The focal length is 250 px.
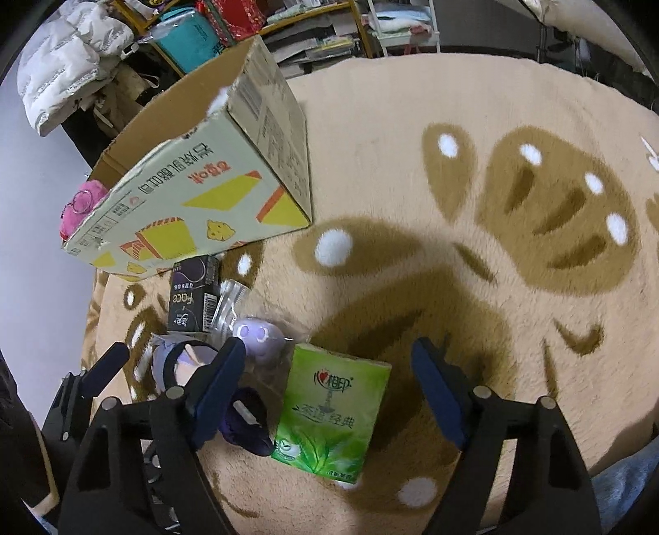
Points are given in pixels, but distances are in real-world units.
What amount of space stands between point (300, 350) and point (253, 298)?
7.0 centimetres

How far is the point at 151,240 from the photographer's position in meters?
0.170

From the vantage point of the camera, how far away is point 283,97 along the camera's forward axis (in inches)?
6.74

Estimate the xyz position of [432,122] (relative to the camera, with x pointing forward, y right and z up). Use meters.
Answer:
(0.187, 0.094, 0.136)

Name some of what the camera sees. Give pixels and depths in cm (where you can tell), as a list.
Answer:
- clear bag (258, 333)
- doll (181, 362): 12.7 cm
- green tissue pack (329, 415): 11.8 cm

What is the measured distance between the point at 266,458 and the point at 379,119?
0.997 ft

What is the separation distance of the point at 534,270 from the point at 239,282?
211 millimetres

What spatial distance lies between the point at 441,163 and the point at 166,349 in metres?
0.236

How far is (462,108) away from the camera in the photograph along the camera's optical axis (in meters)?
0.183

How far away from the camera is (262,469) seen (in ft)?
0.465

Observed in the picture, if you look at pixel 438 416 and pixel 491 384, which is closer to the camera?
pixel 438 416

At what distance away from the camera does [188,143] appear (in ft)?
0.318

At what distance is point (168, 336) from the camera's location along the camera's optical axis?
145mm

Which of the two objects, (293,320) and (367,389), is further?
(293,320)

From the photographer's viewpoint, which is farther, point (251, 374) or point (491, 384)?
point (251, 374)

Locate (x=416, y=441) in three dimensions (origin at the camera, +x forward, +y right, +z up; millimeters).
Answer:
(121, 52, -101)

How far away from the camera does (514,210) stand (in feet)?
0.466

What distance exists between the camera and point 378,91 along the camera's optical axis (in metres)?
0.226
